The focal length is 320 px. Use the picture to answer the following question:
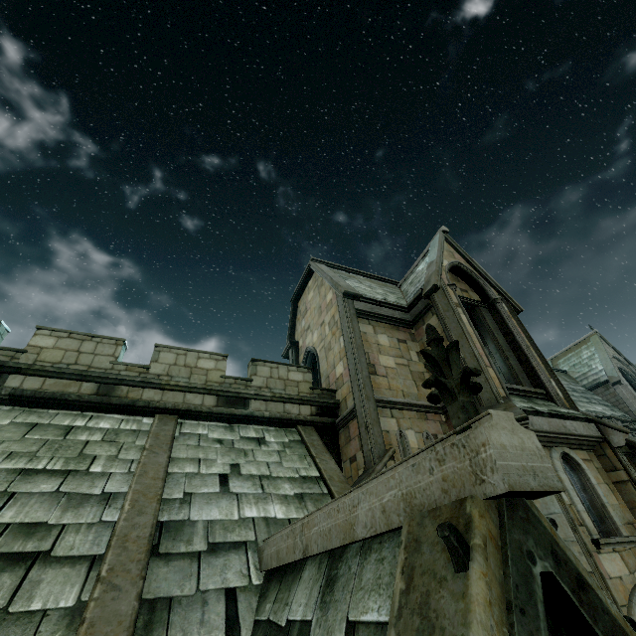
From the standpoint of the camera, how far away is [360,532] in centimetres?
277

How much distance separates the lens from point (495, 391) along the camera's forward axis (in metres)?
8.88

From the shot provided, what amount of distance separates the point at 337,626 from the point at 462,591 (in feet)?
5.04

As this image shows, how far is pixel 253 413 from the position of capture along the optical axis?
9664mm

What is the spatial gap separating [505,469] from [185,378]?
30.7 ft

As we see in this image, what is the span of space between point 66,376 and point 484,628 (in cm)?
1004

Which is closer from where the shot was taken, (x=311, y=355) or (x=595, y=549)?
(x=595, y=549)

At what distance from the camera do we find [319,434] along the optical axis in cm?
1032

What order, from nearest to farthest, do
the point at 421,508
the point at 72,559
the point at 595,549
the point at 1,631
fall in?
the point at 421,508 → the point at 1,631 → the point at 72,559 → the point at 595,549

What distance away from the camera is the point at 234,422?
9.45 metres

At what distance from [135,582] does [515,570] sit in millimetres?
4922

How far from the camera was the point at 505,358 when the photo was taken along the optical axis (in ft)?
37.4

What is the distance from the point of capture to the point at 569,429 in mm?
8820

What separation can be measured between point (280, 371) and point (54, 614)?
768cm

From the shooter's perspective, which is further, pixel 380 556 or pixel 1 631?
pixel 1 631

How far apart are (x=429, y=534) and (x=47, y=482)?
6.85 metres

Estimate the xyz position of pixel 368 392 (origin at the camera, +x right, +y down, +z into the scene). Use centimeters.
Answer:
(147, 217, 932)

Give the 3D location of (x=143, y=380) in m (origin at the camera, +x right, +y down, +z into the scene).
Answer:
(-4.89, 1.74, 8.91)

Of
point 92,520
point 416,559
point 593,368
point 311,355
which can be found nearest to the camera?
point 416,559

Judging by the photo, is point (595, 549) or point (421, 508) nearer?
point (421, 508)

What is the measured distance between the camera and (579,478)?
836 centimetres

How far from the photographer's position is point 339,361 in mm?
11688

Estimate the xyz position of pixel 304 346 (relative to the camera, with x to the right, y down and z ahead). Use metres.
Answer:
(-0.66, 1.40, 15.67)
